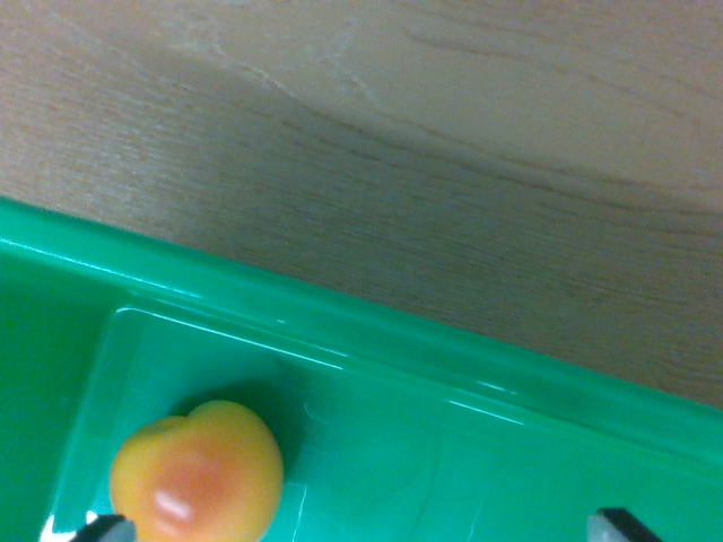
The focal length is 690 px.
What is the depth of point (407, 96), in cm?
29.4
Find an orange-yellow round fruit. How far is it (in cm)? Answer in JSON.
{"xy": [197, 477], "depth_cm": 23.9}
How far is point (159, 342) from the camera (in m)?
0.292
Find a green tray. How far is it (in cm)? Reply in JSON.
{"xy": [420, 429], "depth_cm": 29.0}
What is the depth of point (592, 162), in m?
0.293
